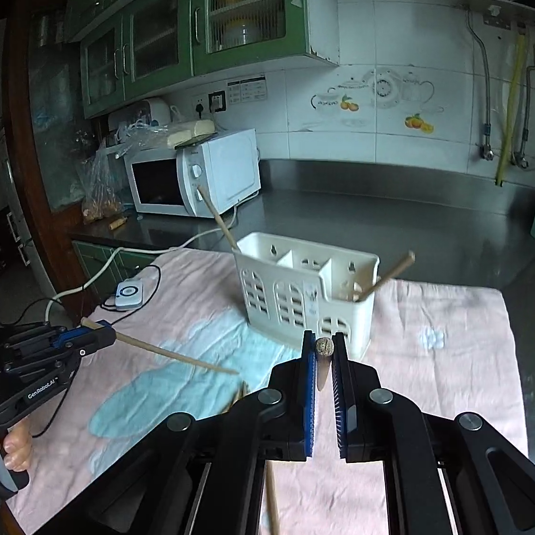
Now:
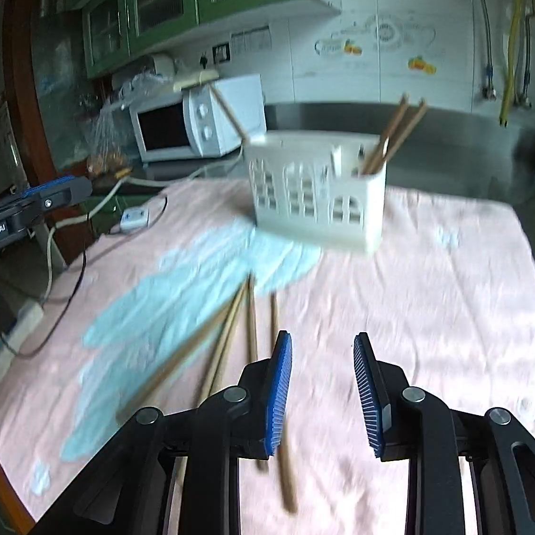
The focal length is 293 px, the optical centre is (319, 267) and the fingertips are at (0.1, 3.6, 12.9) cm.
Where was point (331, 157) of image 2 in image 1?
[320, 280]
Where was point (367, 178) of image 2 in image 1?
[355, 304]
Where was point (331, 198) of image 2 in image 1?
[320, 317]
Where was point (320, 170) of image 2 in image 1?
[309, 292]
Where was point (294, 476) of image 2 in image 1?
out of view
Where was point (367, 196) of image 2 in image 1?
[355, 319]
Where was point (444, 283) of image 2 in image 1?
[425, 395]
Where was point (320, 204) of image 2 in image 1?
[309, 319]
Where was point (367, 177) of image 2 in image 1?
[355, 303]
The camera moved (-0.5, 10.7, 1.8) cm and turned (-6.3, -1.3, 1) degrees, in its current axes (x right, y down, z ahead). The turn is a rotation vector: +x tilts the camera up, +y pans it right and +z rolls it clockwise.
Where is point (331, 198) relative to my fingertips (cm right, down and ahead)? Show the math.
In image 1: (320, 317)
Lens distortion: small
With the camera's turn undone = (320, 317) rotated by (6.3, 1.3, -1) degrees = (327, 284)
Disparity in y = 284 − 198 = 86 px
Pixels from centre = 284 − 267 = 17 px
Depth = (focal length × move down − pixels from centre × move ahead) / disparity = (293 × 10.7 − 17 × 1.8) / 86 = (3135.1 − 30.6) / 86 = 3104.5 / 86 = 36.1 cm
Right of the camera ≈ 1.6 cm
Down from the camera ≈ -8.7 cm
From the fingertips = (right, down, depth) − fingertips = (1.6, -8.7, 36.1) − (0.1, 3.6, 12.9) = (1.5, -12.3, 23.2) cm
Between the fingers? no
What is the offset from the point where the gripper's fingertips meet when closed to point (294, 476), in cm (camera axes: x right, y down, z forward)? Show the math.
In image 1: out of view, so can't triangulate
Estimated depth ≈ 18.1 cm
Right of the camera ≈ -1.9 cm
Down from the camera ≈ 16.0 cm
From the fingertips = (right, down, depth) − fingertips = (-1.9, 16.0, 18.1) − (0.1, 3.6, 12.9) = (-2.0, 12.4, 5.2) cm
Between the fingers? no
